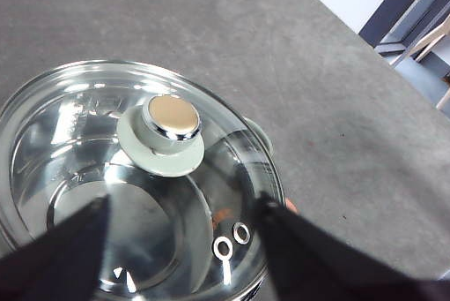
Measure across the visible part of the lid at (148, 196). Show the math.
Actual size ≈ 23.8 cm
Edges: (11, 97), (260, 278)
Size in pixels = √((260 − 11)² + (278 − 97)²) = 308 px
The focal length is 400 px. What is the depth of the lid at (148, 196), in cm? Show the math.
Depth = focal length × actual size / size in pixels = 400 × 23.8 / 308 = 30.9 cm
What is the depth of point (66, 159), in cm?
37.8
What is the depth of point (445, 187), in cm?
69.6
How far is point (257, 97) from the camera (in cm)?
67.5
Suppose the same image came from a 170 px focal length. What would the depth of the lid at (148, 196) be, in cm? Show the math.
Depth = focal length × actual size / size in pixels = 170 × 23.8 / 308 = 13.1 cm
